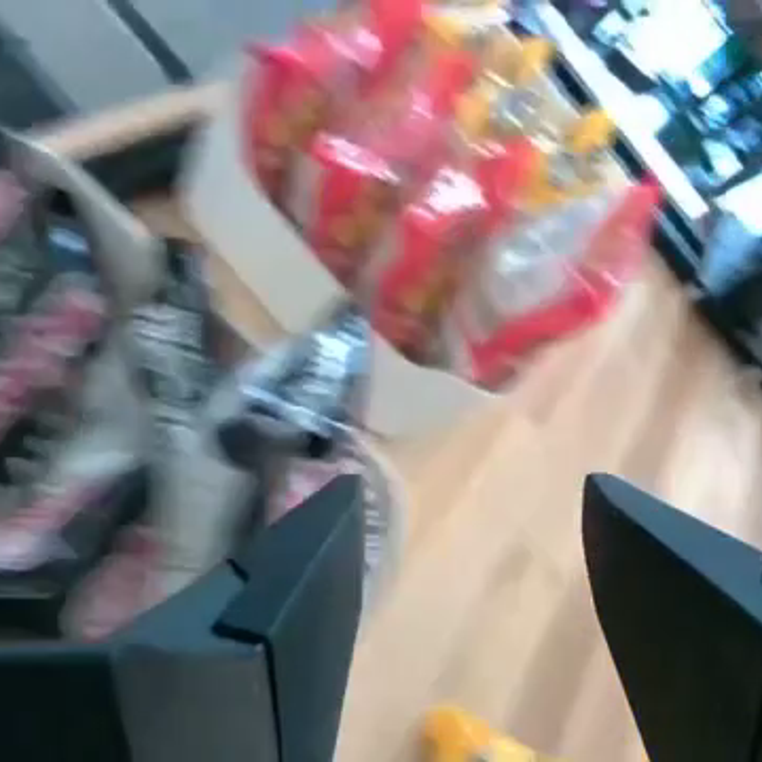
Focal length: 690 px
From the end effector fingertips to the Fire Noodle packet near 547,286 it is 7 inches.
